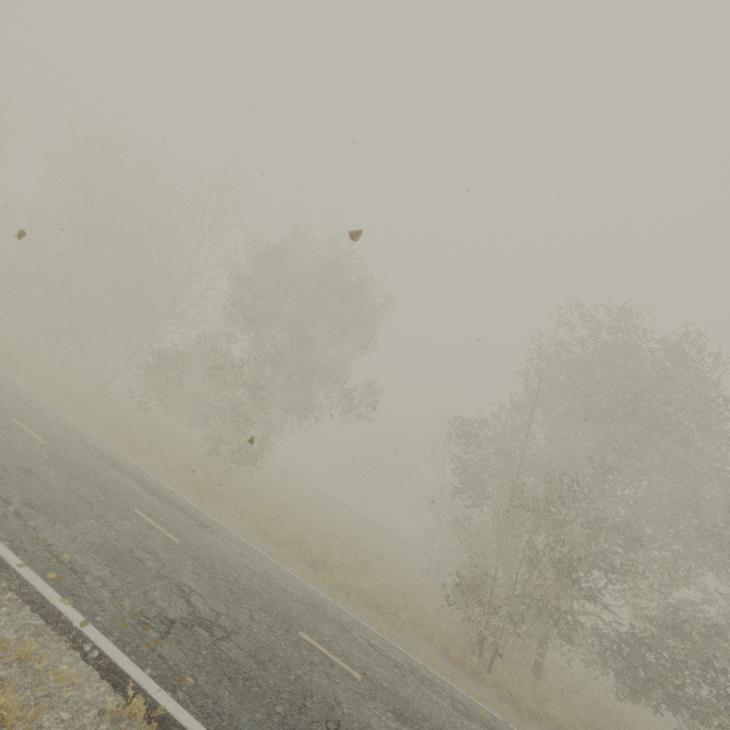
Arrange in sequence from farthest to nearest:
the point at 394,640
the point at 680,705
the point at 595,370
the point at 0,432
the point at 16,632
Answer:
the point at 595,370 → the point at 680,705 → the point at 394,640 → the point at 0,432 → the point at 16,632

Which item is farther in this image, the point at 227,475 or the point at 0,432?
the point at 227,475

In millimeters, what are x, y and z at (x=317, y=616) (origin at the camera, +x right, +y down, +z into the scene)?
(-1172, 6228, 9039)

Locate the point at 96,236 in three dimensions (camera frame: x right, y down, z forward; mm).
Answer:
(-18088, -8641, 24578)

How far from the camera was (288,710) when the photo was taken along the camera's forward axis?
5.39 m

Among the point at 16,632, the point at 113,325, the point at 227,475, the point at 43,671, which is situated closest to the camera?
the point at 43,671

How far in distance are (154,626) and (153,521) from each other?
3.96 m

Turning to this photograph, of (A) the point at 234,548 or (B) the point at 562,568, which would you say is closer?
(A) the point at 234,548

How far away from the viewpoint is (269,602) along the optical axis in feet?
27.1

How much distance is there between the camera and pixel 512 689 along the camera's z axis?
39.7 feet

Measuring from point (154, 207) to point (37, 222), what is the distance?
27.7ft

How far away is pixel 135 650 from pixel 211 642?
1.29 meters

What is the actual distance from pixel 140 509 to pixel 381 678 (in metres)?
6.93

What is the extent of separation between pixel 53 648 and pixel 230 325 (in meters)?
16.8

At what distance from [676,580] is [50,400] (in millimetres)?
25743

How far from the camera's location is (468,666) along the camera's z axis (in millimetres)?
12031

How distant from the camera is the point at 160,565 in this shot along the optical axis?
7238 millimetres

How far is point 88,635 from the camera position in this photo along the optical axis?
480 cm

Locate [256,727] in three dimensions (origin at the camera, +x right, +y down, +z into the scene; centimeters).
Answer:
(-144, 477, 481)

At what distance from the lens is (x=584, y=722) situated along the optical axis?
42.3ft

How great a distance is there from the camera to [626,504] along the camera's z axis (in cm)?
1764

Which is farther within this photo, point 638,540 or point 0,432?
point 638,540

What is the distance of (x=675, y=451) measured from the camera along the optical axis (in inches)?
623
